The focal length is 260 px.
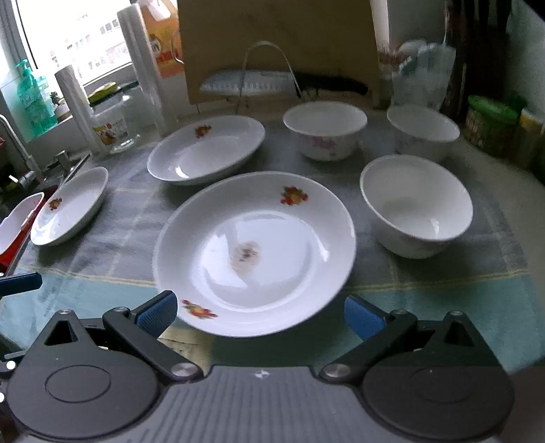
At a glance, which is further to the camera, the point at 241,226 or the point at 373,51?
the point at 373,51

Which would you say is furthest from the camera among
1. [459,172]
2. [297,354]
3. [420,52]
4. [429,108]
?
[429,108]

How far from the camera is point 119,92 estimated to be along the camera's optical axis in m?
0.43

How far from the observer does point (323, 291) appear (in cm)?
18.0

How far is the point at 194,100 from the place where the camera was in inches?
16.99

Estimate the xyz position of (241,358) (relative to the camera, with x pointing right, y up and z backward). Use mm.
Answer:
(-23, -102, -175)

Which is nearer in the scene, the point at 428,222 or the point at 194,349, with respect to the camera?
the point at 194,349

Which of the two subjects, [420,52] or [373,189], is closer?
[373,189]

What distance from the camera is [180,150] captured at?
0.40 meters

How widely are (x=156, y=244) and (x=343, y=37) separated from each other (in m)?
0.42

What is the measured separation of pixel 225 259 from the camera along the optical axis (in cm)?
23.7

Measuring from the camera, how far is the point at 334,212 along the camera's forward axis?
9.09 inches

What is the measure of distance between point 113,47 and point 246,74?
19.71 inches

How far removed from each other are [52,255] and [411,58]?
662 mm

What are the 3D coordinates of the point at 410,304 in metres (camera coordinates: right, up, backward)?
(0.113, -0.066, -0.184)

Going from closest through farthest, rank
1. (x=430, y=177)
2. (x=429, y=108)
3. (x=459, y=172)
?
(x=430, y=177), (x=459, y=172), (x=429, y=108)

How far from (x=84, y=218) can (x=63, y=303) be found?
0.12 m

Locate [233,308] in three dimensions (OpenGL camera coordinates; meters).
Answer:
(-0.031, -0.070, -0.201)

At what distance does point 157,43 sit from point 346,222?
52.3cm

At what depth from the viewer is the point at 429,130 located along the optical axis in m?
0.32

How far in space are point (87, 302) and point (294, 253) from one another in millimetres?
231

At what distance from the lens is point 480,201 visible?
247 mm

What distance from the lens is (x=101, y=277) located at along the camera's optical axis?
0.25 m
